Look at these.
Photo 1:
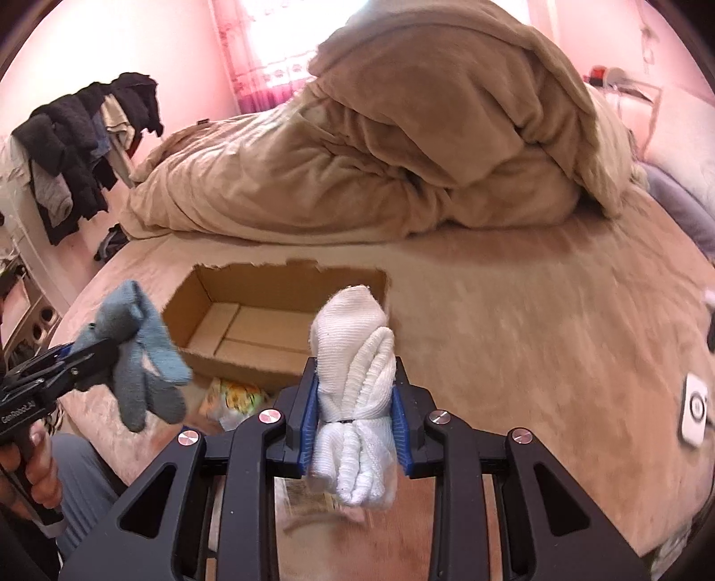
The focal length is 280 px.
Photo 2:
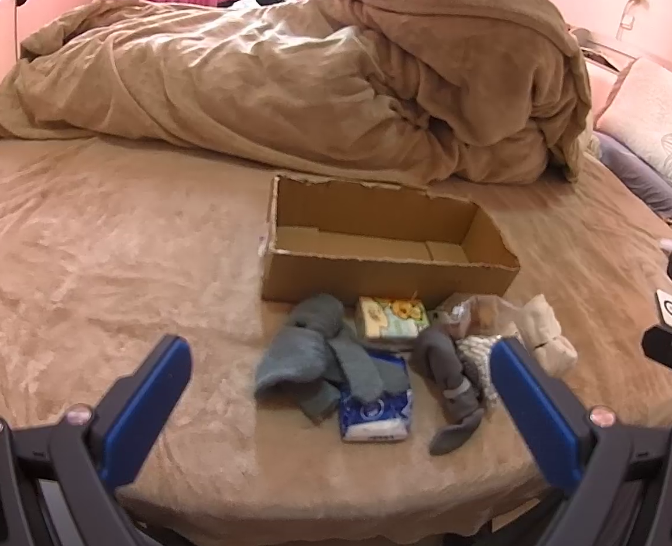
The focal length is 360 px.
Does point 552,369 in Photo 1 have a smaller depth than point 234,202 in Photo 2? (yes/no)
yes
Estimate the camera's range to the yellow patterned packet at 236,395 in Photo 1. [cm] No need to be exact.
23 cm
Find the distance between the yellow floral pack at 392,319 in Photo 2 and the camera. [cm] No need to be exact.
32 cm
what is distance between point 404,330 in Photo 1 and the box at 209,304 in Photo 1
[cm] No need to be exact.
26 cm
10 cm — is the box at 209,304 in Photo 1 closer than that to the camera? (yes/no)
no
